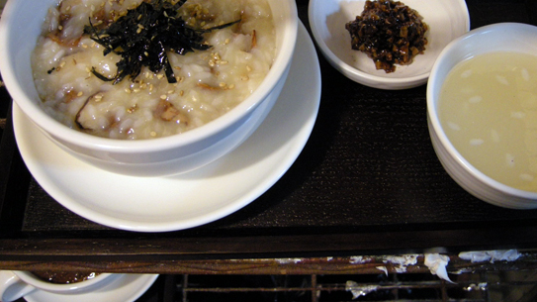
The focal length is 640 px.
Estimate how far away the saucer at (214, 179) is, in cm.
37.5
